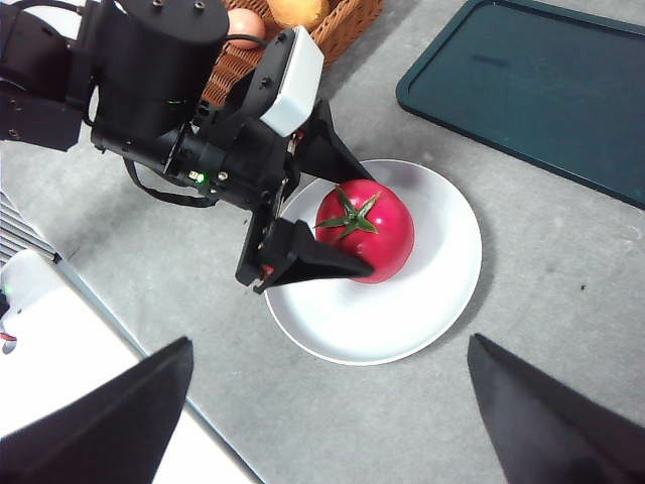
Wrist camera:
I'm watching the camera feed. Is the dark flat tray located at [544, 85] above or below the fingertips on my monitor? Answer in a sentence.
The dark flat tray located at [544, 85] appears above the fingertips in the picture.
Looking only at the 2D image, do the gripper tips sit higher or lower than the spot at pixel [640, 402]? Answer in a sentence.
In the 2D image, the gripper tips appear higher than the spot at pixel [640, 402].
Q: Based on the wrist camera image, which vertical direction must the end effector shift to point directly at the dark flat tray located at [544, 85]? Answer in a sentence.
In this camera frame, the fingers aim at the dark flat tray located at [544, 85] once they move up.
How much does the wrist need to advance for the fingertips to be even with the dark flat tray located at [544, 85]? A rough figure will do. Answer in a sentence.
For the fingertips to be even with the dark flat tray located at [544, 85], the arm must advance 33 centimeters.
